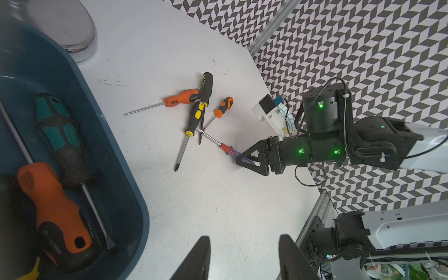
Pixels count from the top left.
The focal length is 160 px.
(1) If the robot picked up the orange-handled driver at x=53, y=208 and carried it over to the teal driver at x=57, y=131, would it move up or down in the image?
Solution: up
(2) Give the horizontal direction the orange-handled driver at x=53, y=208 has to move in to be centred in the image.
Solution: right
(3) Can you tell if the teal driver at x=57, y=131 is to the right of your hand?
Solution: no
